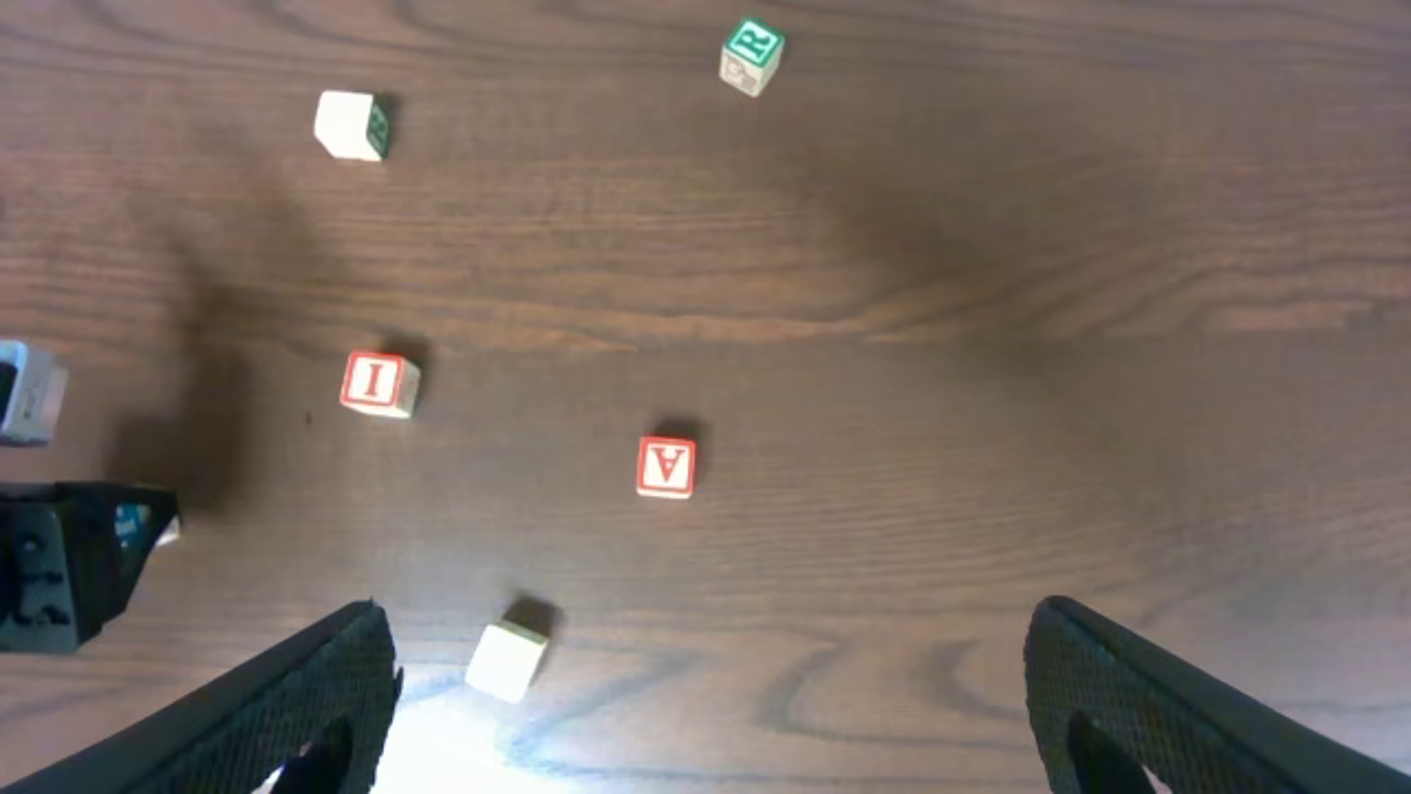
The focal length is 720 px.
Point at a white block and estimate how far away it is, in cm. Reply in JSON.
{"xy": [508, 658], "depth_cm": 37.1}
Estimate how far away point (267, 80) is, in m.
0.46
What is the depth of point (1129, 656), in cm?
7.4
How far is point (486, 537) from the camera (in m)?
0.41
